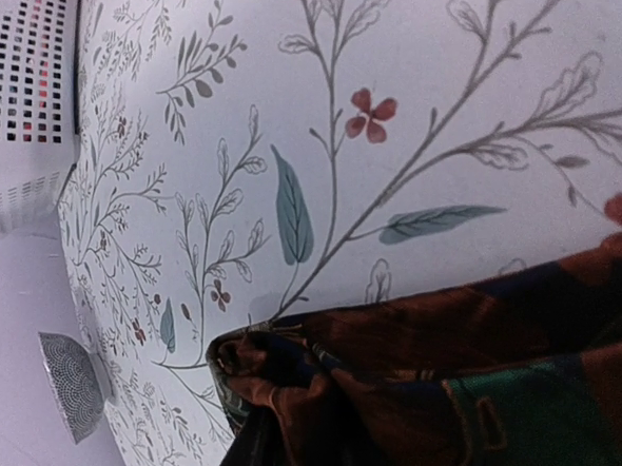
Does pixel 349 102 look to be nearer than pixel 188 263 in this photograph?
Yes

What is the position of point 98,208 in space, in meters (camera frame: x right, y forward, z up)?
(-0.156, 0.233, 0.018)

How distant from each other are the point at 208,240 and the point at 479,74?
4.25 inches

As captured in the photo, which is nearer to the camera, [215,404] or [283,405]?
[283,405]

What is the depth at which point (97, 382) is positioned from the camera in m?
0.274

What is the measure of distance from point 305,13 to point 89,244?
0.265 m

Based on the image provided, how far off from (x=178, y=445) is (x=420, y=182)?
8.74 inches

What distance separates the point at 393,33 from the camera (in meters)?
0.074

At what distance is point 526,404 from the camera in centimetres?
4.8

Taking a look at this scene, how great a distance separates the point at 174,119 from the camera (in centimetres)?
14.2

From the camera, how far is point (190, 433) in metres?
0.179

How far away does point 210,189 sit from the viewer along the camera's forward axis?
129mm

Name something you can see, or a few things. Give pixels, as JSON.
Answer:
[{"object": "tie", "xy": [444, 367]}]

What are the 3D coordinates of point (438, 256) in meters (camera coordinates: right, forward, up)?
(0.028, 0.075, -0.005)

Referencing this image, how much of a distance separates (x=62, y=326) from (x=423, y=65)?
508 millimetres

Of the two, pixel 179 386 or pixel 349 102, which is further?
pixel 179 386

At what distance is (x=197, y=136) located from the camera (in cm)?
13.1

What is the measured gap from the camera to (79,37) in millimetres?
262
